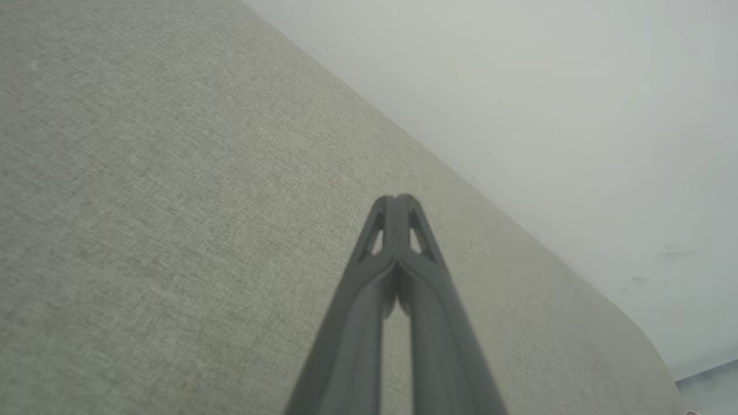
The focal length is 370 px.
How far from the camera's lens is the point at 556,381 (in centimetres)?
30.7

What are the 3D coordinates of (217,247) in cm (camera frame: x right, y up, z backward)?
(-7.7, -2.0, -19.9)

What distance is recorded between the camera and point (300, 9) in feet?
1.763

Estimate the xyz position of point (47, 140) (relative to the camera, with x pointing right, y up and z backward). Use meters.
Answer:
(-0.149, 0.031, -0.178)

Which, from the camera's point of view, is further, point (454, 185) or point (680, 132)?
point (680, 132)

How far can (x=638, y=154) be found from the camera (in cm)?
59.6

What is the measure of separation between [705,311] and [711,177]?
43.3cm

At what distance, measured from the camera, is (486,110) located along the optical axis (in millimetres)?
589

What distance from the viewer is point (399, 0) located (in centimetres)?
50.7

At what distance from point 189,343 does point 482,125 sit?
55.2 centimetres

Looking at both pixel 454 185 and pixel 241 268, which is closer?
pixel 241 268

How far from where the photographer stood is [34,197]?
16.3 centimetres

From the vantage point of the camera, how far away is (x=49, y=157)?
0.573 feet

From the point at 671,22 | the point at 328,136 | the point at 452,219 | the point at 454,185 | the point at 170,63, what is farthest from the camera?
the point at 671,22

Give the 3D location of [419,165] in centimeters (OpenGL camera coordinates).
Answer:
(5.6, 4.7, -39.5)

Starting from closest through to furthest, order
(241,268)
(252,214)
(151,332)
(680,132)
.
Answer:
1. (151,332)
2. (241,268)
3. (252,214)
4. (680,132)

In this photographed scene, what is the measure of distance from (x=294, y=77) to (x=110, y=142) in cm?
18.3

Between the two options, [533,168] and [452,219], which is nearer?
[452,219]

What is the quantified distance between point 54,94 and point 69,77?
0.053 ft

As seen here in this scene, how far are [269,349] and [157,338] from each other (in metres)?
0.048

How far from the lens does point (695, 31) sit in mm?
464

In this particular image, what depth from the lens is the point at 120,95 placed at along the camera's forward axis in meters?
0.215

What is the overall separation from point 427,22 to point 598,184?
0.439 meters
